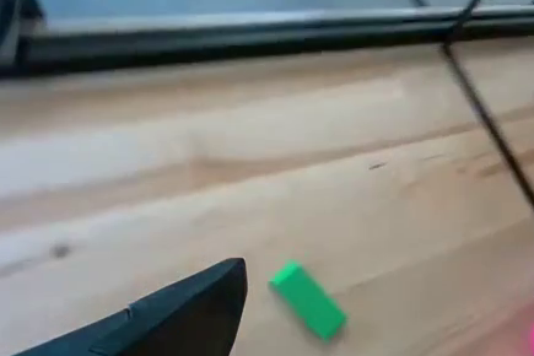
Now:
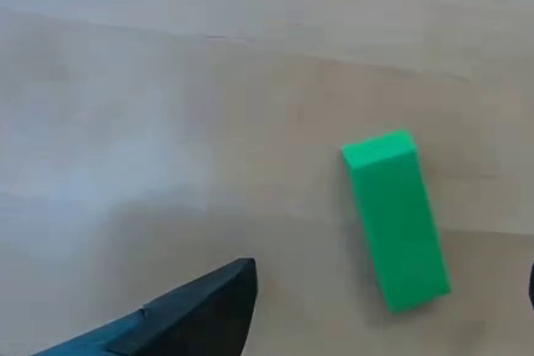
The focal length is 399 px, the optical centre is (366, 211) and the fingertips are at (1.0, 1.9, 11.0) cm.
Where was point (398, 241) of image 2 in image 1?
[311, 305]
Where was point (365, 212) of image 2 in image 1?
[290, 300]
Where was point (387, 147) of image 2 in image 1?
[288, 269]
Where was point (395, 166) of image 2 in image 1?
[296, 274]
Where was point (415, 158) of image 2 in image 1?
[302, 268]
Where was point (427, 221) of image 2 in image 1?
[320, 293]
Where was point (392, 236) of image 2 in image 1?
[307, 304]
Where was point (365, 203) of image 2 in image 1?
[288, 295]
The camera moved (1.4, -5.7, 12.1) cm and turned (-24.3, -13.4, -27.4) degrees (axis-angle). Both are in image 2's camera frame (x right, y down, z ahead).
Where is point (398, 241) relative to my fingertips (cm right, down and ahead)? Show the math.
Match in image 1: (311, 305)
Lens distortion: small
With the camera's turn undone = (311, 305) rotated by (24.3, 13.4, 27.4) degrees = (406, 125)
Parallax in y = 125 − 241 = -116 px
Pixels from centre = 125 − 211 = -86 px
Depth = (focal length × move down − pixels from centre × move ahead) ÷ parallax = (399 × (-5.7) − (-86) × 12.1) ÷ (-116) = (-2274.3 − (-1040.6)) ÷ (-116) = -1233.7 ÷ (-116) = 10.6 cm
Right of the camera = (x − centre x) × depth ÷ focal length = (398 − 366) × 10.6 ÷ 399 = 0.9 cm
Down from the camera = (y − centre y) × depth ÷ focal length = (241 − 211) × 10.6 ÷ 399 = 0.8 cm
From the fingertips = (right, down, depth) − fingertips = (0.9, 0.8, 10.6) − (1.0, 1.9, 11.0) = (-0.1, -1.1, -0.4) cm
Would the fingertips close on that exact spot? maybe
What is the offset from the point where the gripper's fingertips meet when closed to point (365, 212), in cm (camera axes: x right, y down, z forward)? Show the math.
Match in image 1: (290, 300)
Lens distortion: small
With the camera's turn undone = (290, 300) rotated by (24.3, 13.4, 27.4) degrees = (390, 111)
Parallax in y = 111 − 212 = -101 px
Pixels from centre = 111 − 211 = -100 px
Depth = (focal length × move down − pixels from centre × move ahead) ÷ parallax = (399 × (-5.7) − (-100) × 12.1) ÷ (-101) = (-2274.3 − (-1210)) ÷ (-101) = -1064.3 ÷ (-101) = 10.5 cm
Right of the camera = (x − centre x) × depth ÷ focal length = (365 − 366) × 10.5 ÷ 399 = 0.0 cm
Down from the camera = (y − centre y) × depth ÷ focal length = (212 − 211) × 10.5 ÷ 399 = 0.0 cm
From the fingertips = (right, down, depth) − fingertips = (0.0, 0.0, 10.5) − (1.0, 1.9, 11.0) = (-1.0, -1.9, -0.5) cm
Would the fingertips close on that exact spot? no
